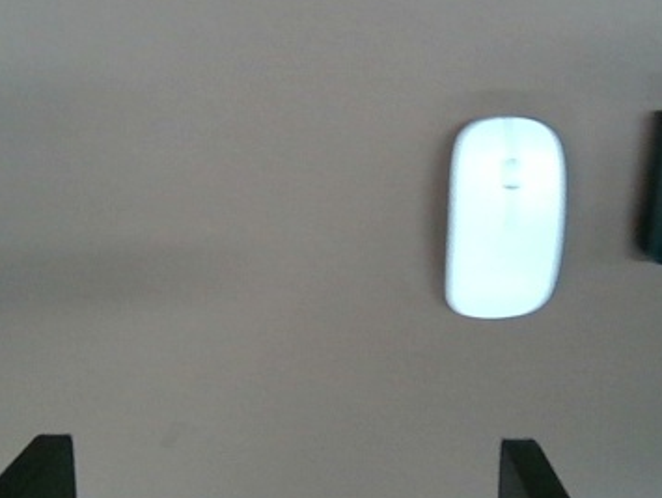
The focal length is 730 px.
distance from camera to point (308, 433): 43.8 cm.
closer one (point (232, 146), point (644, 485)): Point (232, 146).
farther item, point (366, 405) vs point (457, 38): Point (366, 405).
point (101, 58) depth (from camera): 35.6 cm.
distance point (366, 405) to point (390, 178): 13.9 cm.
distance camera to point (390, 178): 38.5 cm.
